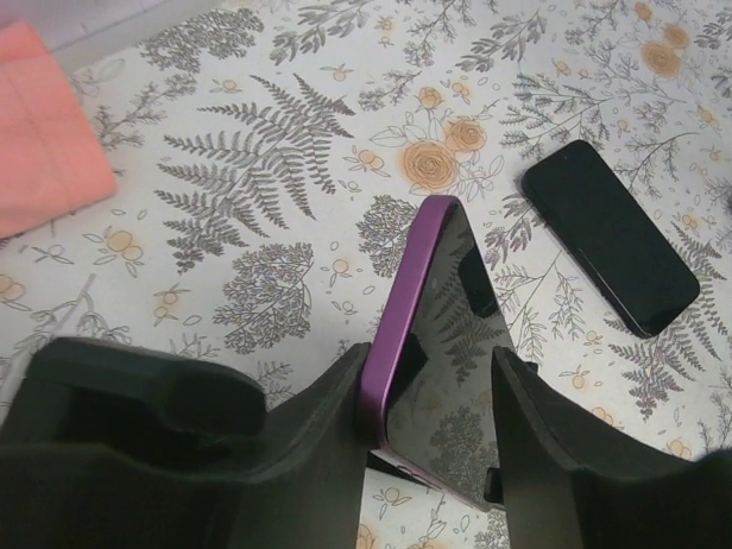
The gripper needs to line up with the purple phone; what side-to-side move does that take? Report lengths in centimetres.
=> 0.2 cm to the left.
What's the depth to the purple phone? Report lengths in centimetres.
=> 13.9 cm.
